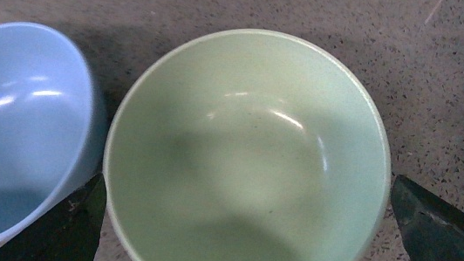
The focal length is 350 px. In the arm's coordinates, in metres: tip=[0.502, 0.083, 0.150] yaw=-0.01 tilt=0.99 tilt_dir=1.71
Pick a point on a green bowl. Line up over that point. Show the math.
Green bowl: at (248, 158)
Going straight down, the gripper lands at: (265, 228)
Gap right in the picture ~ -0.008 m
Gap up in the picture ~ 0.040 m
Picture right, in the arm's axes = (cos(yaw), sin(yaw)) = (cos(-0.01), sin(-0.01)) = (1.000, -0.010)
Picture up, in the arm's axes = (-sin(yaw), cos(yaw)) = (0.010, 1.000)
Move = gap right * picture right + gap up * picture up = -0.008 * (1.000, -0.010) + 0.040 * (0.010, 1.000) = (-0.008, 0.040) m
Goal = tip + move = (0.502, 0.083) + (-0.008, 0.040) = (0.494, 0.123) m
Distance to move = sqrt((-0.008)**2 + 0.040**2) = 0.041 m
Lined up before moving (within 0.02 m)? 0.041 >= 0.02, so no
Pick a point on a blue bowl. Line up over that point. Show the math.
Blue bowl: at (21, 118)
Going straight down, the gripper lands at: (265, 228)
Gap right in the picture ~ -0.172 m
Gap up in the picture ~ 0.074 m
Picture right, in the arm's axes = (cos(yaw), sin(yaw)) = (cos(-0.01), sin(-0.01)) = (1.000, -0.010)
Picture up, in the arm's axes = (-sin(yaw), cos(yaw)) = (0.010, 1.000)
Move = gap right * picture right + gap up * picture up = -0.172 * (1.000, -0.010) + 0.074 * (0.010, 1.000) = (-0.171, 0.076) m
Goal = tip + move = (0.502, 0.083) + (-0.171, 0.076) = (0.331, 0.159) m
Distance to move = sqrt((-0.171)**2 + 0.076**2) = 0.187 m
Lined up before moving (within 0.02 m)? 0.187 >= 0.02, so no
